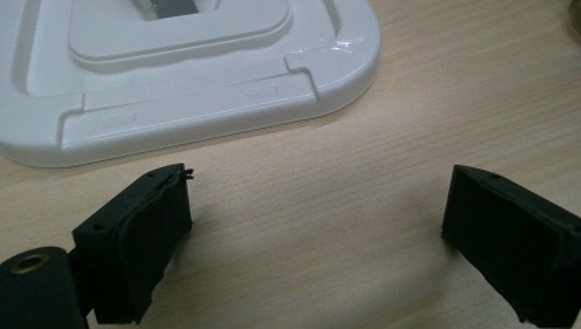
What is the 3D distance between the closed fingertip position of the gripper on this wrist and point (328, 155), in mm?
12

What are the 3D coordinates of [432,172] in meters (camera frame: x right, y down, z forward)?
(0.053, 0.003, 0.112)

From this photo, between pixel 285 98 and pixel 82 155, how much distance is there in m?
0.080

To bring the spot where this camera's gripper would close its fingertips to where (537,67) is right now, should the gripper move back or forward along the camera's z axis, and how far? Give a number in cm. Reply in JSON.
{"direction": "forward", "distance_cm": 2.2}

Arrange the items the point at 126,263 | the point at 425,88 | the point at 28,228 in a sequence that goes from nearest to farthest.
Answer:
the point at 126,263 < the point at 28,228 < the point at 425,88

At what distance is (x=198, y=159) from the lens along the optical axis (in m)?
0.115

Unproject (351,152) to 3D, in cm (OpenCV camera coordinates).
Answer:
(2.4, -0.5, 11.6)

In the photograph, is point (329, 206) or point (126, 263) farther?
point (329, 206)

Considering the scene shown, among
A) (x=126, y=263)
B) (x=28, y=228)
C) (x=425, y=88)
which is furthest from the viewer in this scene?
(x=425, y=88)

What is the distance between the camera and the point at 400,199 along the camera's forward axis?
0.351ft

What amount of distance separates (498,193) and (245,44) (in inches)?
4.33

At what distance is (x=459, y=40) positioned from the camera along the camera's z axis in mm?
143

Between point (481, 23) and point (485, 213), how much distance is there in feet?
0.400

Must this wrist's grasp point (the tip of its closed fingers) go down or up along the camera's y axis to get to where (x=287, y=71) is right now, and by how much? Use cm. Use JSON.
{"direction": "up", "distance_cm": 4.5}

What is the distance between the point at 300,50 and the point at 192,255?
0.313 feet

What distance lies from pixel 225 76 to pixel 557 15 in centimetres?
17.0

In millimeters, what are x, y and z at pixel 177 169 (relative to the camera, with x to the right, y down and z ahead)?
(-33, 1, 85)

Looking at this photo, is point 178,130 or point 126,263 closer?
point 126,263

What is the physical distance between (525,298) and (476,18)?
0.142 metres

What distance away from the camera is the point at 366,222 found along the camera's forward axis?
0.339ft

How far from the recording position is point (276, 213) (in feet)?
0.344

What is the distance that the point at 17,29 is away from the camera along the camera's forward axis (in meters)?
0.135

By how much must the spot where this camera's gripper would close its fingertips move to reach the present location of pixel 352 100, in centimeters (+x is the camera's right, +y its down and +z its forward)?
(1.6, -3.4, 1.1)

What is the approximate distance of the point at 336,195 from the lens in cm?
10.8

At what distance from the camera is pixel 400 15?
151mm

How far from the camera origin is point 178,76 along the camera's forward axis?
0.126 metres
